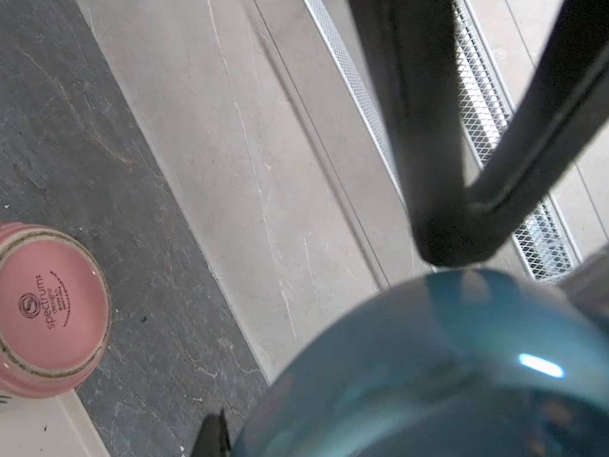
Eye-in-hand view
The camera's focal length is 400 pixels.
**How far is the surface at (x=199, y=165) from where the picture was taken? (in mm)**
587 mm

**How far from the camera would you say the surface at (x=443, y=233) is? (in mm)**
79 mm

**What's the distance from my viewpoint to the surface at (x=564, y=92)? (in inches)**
2.7 in

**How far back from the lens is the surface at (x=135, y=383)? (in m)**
0.384 m

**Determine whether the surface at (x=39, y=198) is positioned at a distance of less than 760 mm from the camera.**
yes

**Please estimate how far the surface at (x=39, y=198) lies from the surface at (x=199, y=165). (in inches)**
10.3 in

